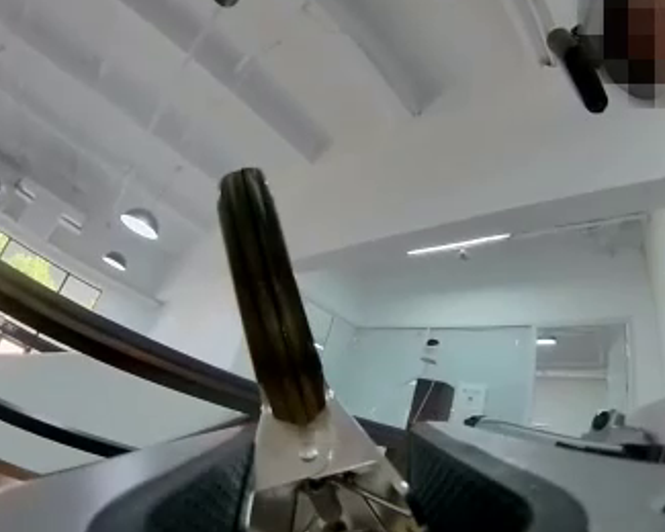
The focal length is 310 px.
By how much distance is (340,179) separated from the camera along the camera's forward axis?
302.7 centimetres

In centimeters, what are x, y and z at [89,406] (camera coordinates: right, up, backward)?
(-138.5, -77.7, -139.0)

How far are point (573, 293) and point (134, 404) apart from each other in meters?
4.01

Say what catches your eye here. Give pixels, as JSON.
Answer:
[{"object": "dark striped handle", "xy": [269, 301]}]

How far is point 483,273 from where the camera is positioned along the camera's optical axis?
11.841 ft

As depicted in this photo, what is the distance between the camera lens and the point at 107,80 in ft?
10.80

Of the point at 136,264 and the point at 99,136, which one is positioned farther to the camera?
the point at 136,264

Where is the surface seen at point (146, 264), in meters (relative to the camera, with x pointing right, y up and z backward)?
(-4.405, 0.057, -6.707)

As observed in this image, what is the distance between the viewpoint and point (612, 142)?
1.19 meters

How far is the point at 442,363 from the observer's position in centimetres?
340.5

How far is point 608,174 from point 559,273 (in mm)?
2271

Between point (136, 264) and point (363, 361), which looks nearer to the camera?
point (363, 361)

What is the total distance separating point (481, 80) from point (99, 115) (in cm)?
498.8

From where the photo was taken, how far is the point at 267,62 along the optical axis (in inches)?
111.34

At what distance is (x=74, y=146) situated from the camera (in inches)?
163.17

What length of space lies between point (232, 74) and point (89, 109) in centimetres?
260.9

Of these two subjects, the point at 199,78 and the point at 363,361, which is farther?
the point at 363,361

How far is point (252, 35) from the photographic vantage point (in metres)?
2.58
